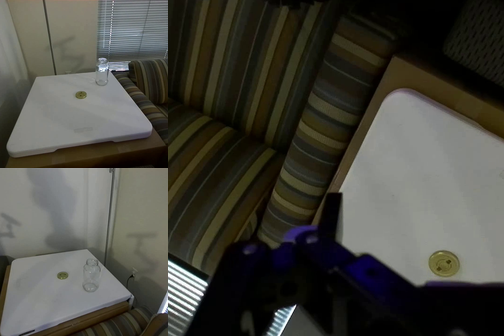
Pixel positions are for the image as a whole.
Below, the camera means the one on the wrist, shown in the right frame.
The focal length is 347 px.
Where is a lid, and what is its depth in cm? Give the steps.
Pixel: (444, 264)
Endpoints: (428, 263), (459, 263)
Size in the image = 459 - 428 = 31 px
Actual size ≈ 6.8 cm
Depth = focal length * actual size / size in the image = 347 * 6.8 / 31 = 76.1 cm
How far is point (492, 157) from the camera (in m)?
0.66
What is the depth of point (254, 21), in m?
0.90
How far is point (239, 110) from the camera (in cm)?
99.8
